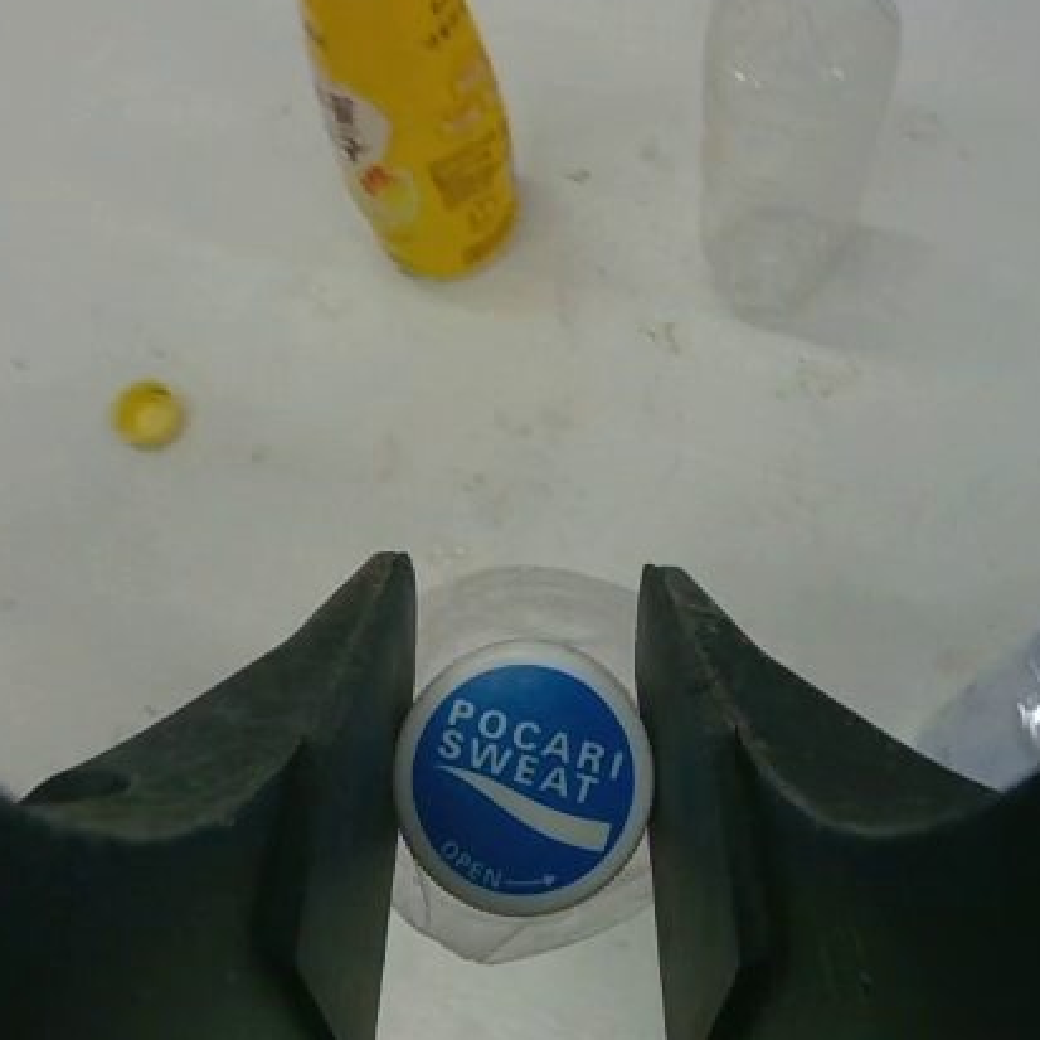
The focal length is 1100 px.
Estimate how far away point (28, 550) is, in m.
0.487
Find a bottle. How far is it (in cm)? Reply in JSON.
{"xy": [409, 96], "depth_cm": 40.3}
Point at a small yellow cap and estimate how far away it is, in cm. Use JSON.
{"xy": [149, 411], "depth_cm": 50.2}
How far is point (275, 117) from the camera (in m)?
0.563
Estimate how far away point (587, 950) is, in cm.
39.7
